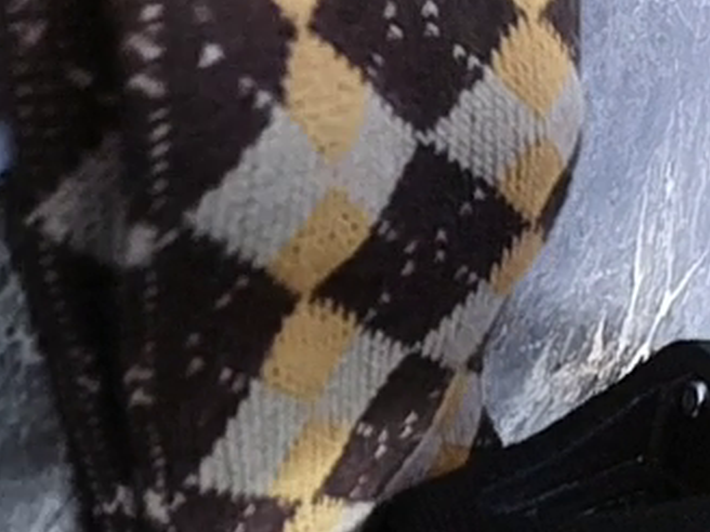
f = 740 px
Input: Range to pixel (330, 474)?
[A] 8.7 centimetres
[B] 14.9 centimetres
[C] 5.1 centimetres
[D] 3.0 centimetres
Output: A
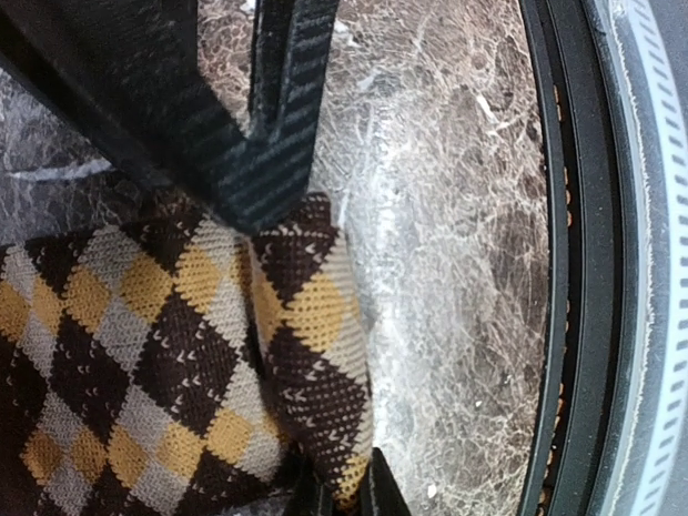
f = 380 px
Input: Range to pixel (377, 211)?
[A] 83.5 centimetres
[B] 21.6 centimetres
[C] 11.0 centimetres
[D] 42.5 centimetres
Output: C
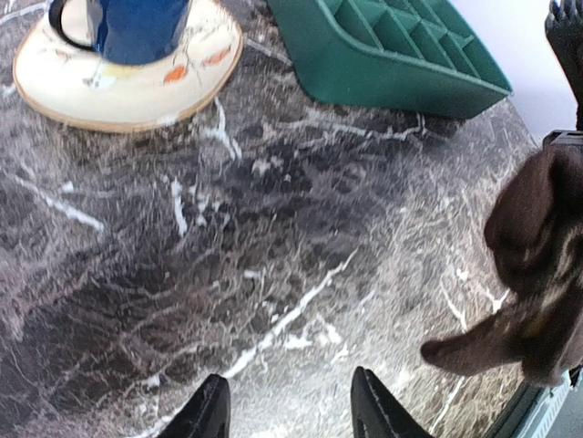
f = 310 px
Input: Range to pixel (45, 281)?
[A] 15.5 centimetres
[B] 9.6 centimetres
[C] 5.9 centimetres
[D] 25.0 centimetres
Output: A
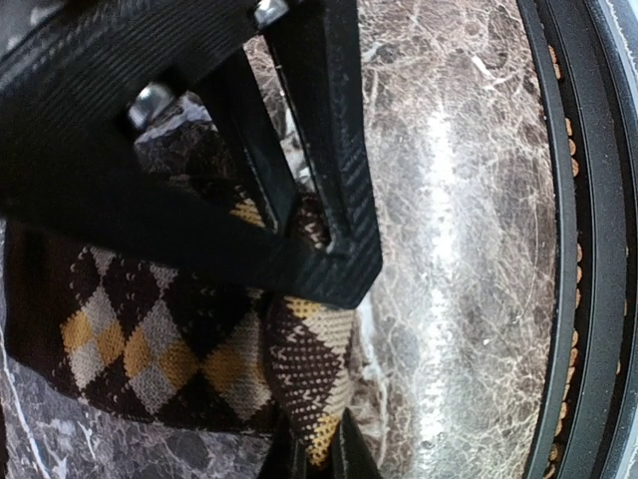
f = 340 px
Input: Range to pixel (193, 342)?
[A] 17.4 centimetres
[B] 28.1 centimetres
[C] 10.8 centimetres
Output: C
